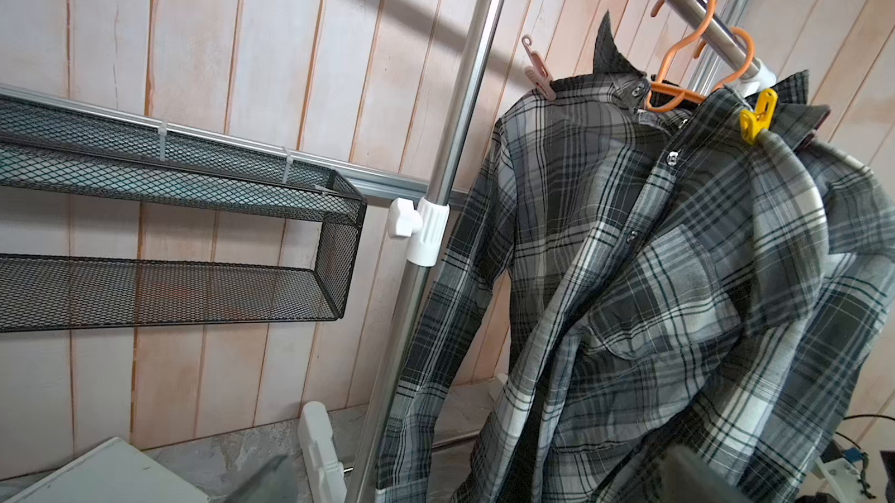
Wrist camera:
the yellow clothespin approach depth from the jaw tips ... 258 millimeters
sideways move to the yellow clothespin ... right: 228 millimeters
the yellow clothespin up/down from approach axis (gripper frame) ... up: 42 millimeters
